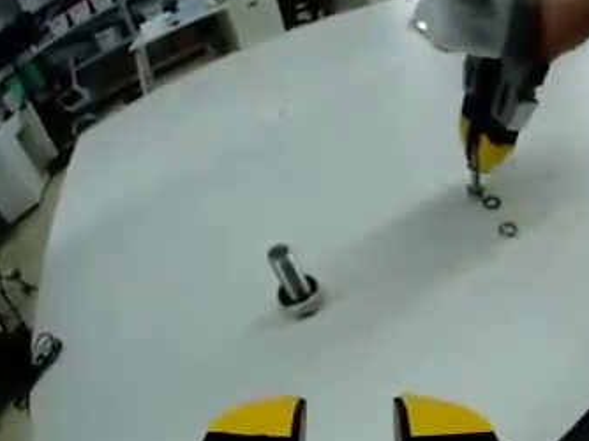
How much distance separates the camera from pixel 25,231?
2571 millimetres
distance from pixel 492,404 to pixel 221,34?
3630 millimetres
Checking: how far is pixel 217,104 from my camera right now?
753 millimetres
What's the distance between pixel 25,231 and pixel 286,46?
2838 millimetres
How far is pixel 286,46 from me, looking through this camera?
957 millimetres
Estimate the distance that separates pixel 85,124 and pixel 82,290.
4159 millimetres
Please tell me the depth of pixel 492,404 as seen from the camera.
205 millimetres
Give the depth of pixel 85,124 relative to the camera.
3773 millimetres
